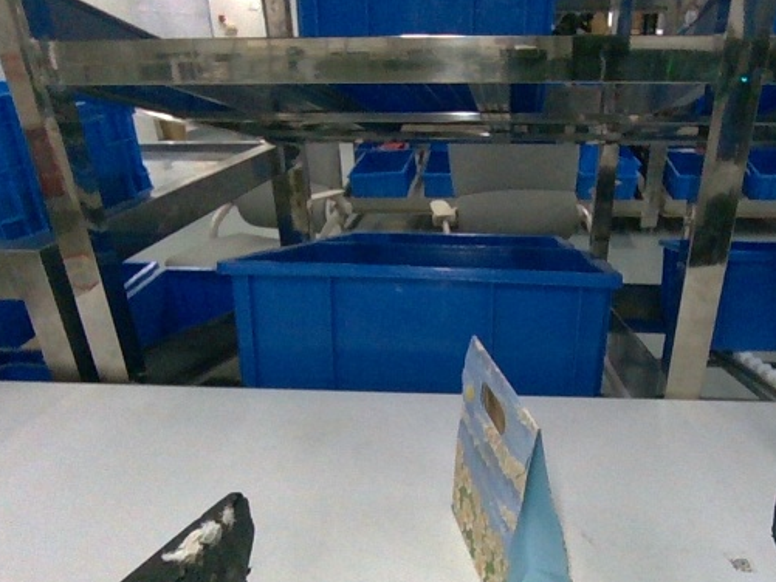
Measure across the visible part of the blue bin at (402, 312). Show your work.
True size ~ 43.1 cm
Endpoints: (238, 309), (608, 317)
Apparent size = sqrt((608 - 238)**2 + (317 - 309)**2) = 370 px
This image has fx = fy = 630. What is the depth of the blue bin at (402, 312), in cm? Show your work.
Distance from the camera = focal length * true size / apparent size = 630 * 43.1 / 370 = 73.4 cm
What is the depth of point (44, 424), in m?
0.63
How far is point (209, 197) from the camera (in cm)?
99.1
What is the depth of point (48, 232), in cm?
72.4
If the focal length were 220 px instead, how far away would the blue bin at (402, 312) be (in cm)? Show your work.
Distance from the camera = focal length * true size / apparent size = 220 * 43.1 / 370 = 25.6 cm
